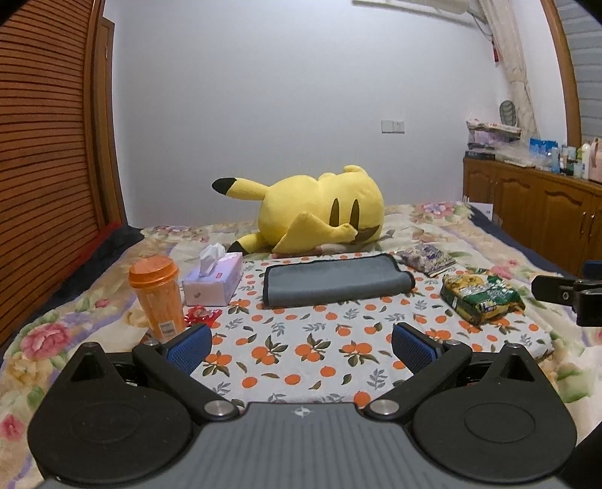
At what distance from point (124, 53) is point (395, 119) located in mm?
2100

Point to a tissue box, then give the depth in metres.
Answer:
[215, 280], 0.514 metres

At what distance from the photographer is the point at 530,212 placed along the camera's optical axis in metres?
1.189

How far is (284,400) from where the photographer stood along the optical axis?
307 mm

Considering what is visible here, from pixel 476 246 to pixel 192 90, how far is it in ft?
6.166

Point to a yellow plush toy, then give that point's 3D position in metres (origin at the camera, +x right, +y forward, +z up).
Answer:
(320, 211), at (0.047, 0.800, 0.141)

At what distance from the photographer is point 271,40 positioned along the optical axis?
4.744 ft

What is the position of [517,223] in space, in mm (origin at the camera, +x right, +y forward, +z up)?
(1300, 1335, 223)

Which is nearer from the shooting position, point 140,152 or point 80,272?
point 80,272

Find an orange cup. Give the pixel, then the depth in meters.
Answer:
(158, 301), 0.374 meters

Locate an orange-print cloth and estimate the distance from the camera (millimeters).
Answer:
(301, 350), 402 millimeters

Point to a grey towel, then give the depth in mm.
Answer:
(335, 280), 574 mm

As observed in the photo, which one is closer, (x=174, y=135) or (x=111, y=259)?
(x=111, y=259)

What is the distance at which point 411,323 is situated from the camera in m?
0.441

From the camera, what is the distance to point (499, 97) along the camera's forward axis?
5.249ft

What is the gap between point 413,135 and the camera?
5.750ft

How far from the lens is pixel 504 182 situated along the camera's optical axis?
139.0 cm

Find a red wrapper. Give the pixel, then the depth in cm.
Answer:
(201,314), 48.0 cm

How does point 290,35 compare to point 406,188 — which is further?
point 406,188

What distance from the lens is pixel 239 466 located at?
0.041 meters

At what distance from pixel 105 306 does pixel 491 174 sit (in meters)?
2.100

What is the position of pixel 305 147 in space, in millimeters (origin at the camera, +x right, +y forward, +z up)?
(10, 1758, 747)

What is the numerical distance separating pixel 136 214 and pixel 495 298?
2.190 metres
